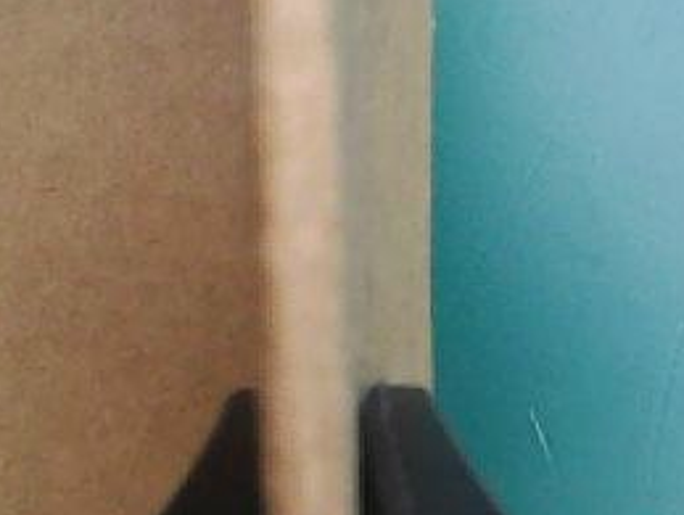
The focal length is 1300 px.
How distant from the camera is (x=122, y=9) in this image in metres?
0.156

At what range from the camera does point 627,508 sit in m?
0.274

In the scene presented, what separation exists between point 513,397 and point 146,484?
12.2 cm

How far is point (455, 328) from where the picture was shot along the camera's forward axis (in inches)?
10.96

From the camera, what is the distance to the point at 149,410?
16.8cm

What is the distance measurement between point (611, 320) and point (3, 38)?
0.156 meters

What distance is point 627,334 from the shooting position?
0.897 ft

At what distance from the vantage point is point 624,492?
27.4 centimetres

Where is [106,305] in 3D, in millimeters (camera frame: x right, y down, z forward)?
(-30, 6, 165)

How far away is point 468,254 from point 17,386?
130 millimetres

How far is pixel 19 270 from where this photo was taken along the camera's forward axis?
16.5 cm

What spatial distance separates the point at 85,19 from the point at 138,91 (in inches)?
0.42

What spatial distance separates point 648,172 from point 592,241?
0.060 feet

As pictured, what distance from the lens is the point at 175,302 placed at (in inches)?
6.46

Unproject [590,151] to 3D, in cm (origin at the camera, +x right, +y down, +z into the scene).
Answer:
(5.2, -2.2, 27.4)

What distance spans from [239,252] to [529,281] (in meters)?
0.125

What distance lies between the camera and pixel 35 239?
0.164 metres

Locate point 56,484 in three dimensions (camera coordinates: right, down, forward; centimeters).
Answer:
(-3.7, 2.9, 17.2)
